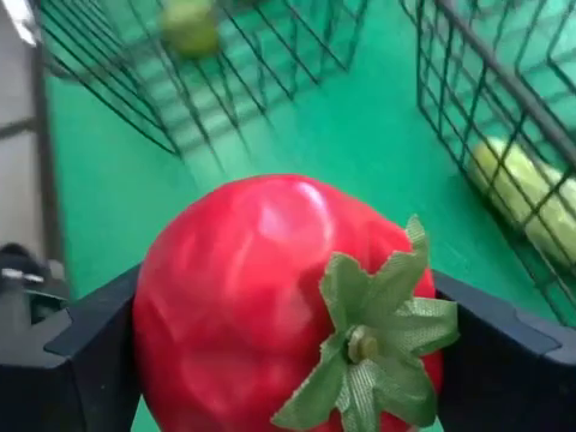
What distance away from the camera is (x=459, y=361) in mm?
82

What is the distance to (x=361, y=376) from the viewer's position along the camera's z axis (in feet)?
0.234

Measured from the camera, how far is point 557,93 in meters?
0.314

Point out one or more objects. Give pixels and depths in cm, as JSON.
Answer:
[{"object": "red tomato", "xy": [282, 305], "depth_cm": 6.8}]

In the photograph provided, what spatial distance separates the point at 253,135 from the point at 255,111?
26mm

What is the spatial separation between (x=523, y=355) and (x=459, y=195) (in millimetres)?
233

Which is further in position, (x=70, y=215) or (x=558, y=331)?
(x=70, y=215)

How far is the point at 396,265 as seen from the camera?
72 mm

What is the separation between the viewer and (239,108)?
1.112ft

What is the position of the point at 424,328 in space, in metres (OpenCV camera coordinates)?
(0.025, 0.021, 0.076)

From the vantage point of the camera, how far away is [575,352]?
64 millimetres

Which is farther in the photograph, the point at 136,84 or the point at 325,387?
the point at 136,84

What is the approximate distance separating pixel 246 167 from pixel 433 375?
246 millimetres

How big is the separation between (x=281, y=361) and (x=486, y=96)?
1.043ft

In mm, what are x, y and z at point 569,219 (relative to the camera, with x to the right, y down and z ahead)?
(157, 2, 233)

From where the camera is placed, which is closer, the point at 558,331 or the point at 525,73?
the point at 558,331

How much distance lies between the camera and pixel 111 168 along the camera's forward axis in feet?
1.079

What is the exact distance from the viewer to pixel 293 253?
0.233 ft
